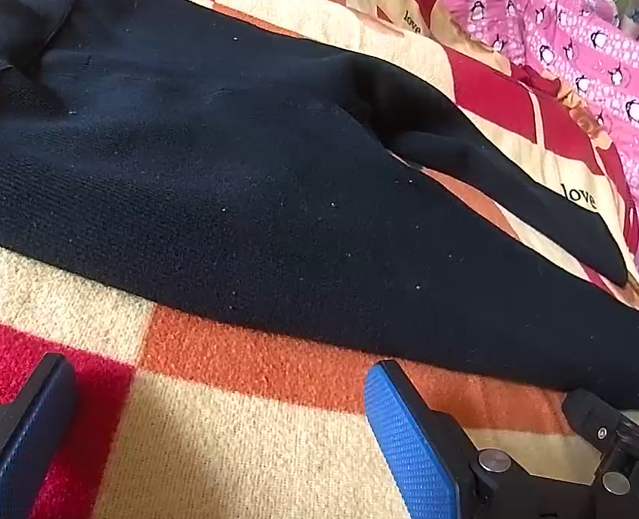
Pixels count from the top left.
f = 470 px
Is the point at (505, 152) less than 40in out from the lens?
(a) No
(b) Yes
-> (b) Yes
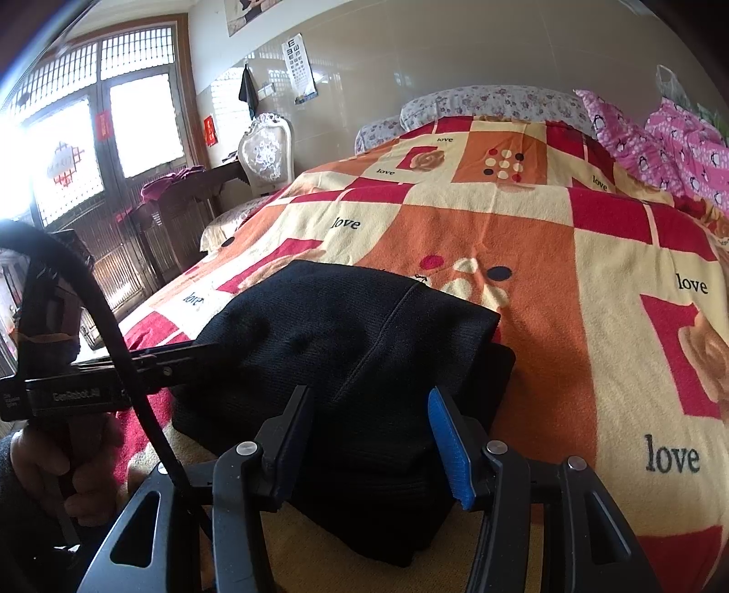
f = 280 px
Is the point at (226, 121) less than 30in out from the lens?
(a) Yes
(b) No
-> (b) No
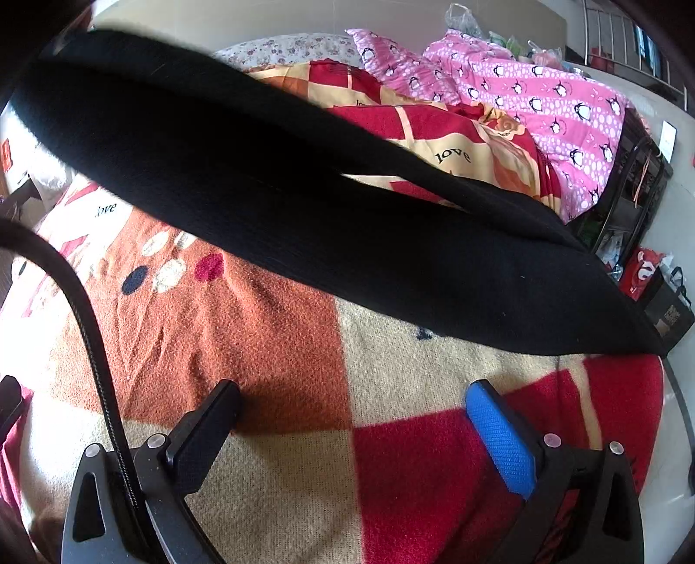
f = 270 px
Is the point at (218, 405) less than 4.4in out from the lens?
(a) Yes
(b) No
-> (a) Yes
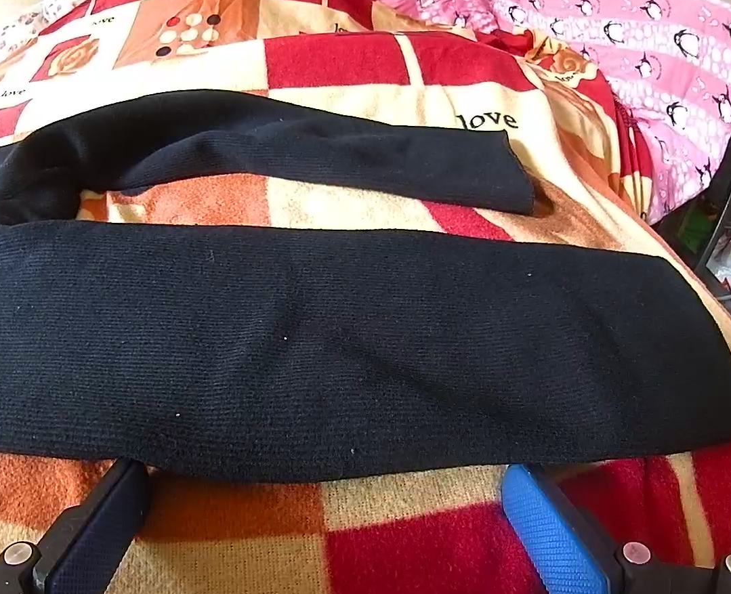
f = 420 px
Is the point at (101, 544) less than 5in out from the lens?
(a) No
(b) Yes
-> (b) Yes
